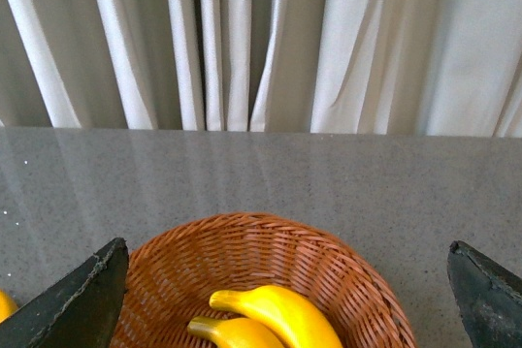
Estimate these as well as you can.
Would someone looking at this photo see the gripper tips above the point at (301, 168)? No.
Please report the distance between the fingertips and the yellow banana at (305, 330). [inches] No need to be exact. roughly 8 inches
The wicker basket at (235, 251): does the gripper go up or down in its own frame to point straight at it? Move the gripper down.
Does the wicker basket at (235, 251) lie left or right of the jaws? Looks like left.
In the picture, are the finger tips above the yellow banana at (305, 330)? Yes.
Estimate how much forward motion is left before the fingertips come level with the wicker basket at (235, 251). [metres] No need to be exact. Something like 0.20 metres.
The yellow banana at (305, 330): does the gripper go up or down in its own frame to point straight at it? You'd move down.
